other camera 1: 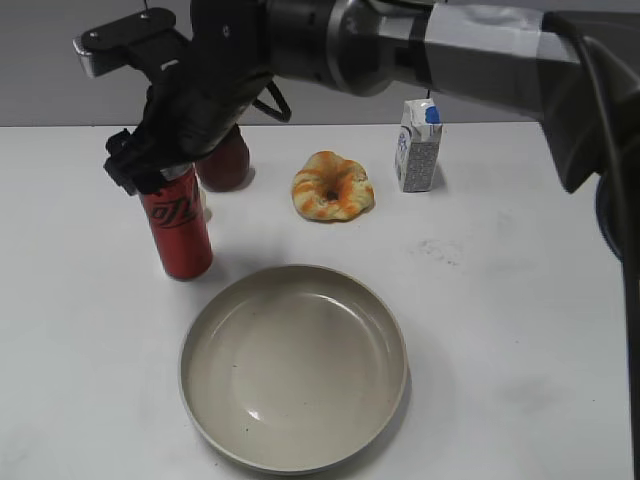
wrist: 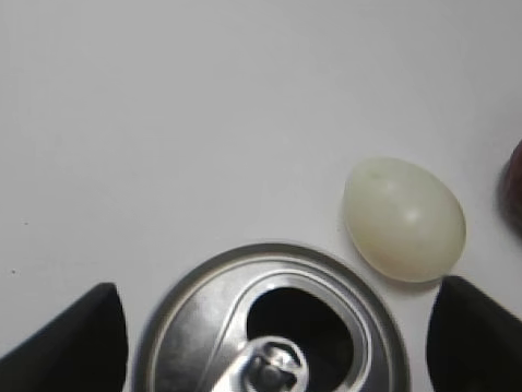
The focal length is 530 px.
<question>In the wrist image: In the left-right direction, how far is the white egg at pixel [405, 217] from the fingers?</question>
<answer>My estimate is 5 centimetres right.</answer>
